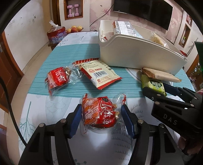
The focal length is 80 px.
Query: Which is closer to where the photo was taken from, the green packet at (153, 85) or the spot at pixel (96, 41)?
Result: the green packet at (153, 85)
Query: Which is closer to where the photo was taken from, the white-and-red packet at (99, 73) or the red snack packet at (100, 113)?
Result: the red snack packet
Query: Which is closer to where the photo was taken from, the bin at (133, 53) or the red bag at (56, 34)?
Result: the bin
